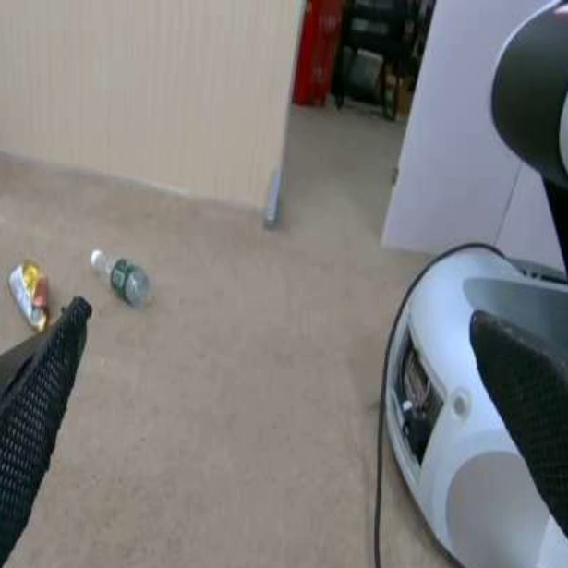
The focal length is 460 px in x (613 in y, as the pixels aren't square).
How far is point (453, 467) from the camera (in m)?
0.585
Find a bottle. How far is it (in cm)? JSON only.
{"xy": [130, 283], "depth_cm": 95.6}
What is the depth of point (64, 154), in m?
1.515
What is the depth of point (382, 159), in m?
2.490
